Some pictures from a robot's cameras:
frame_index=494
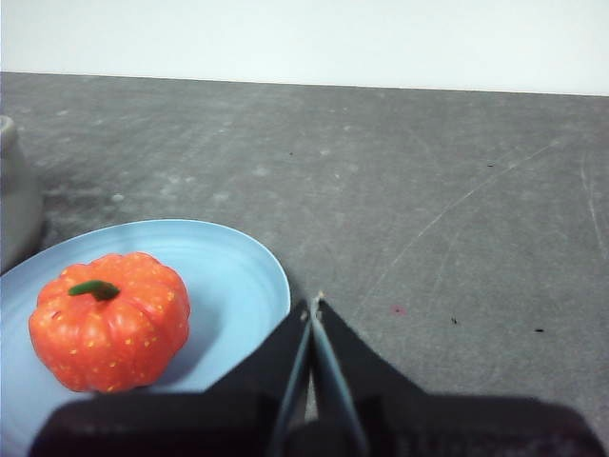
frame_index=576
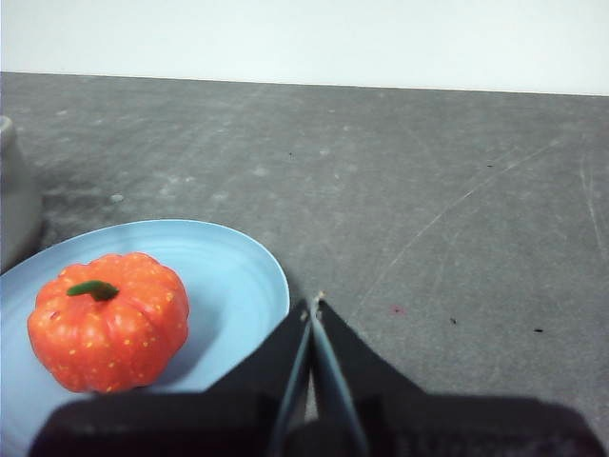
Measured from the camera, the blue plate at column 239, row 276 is 31.8 centimeters away.
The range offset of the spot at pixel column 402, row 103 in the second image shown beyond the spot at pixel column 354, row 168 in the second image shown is 18.6 centimeters.
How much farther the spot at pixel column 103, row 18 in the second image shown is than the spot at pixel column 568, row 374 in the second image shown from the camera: 51.2 centimeters.
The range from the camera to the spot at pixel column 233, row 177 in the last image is 46.2 centimeters.
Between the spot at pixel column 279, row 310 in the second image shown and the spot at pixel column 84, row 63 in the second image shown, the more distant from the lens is the spot at pixel column 84, row 63 in the second image shown.
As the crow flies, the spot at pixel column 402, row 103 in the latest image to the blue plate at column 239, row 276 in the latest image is 45.4 centimeters.
